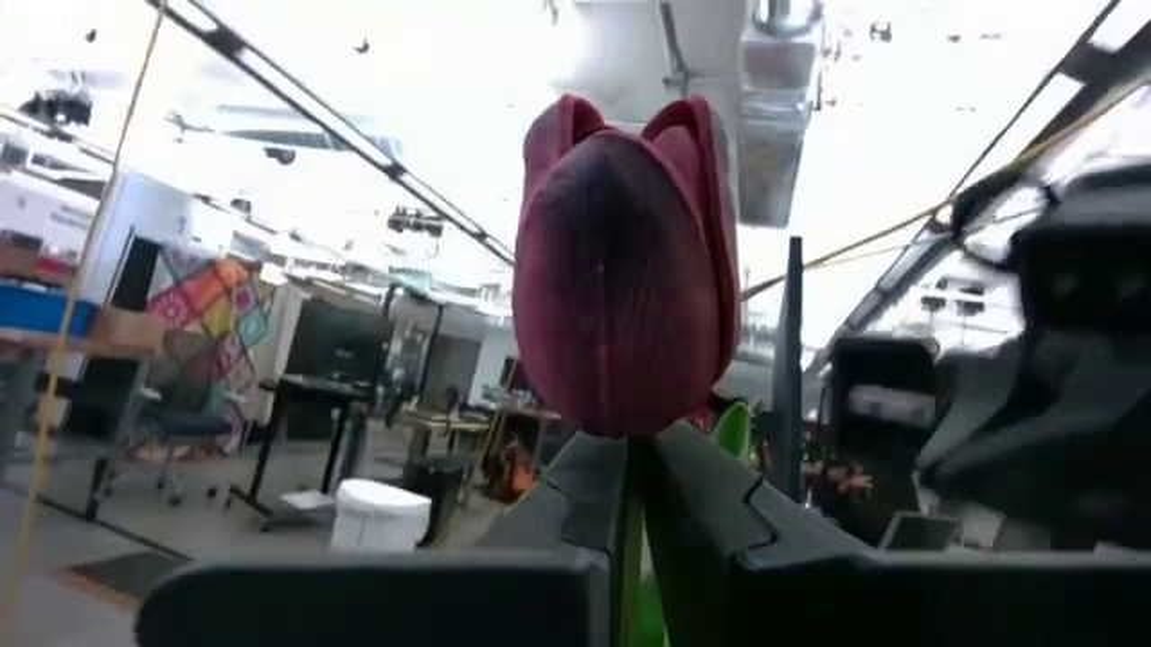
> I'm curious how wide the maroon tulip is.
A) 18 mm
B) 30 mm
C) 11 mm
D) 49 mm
B)
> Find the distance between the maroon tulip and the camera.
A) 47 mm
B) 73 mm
B)
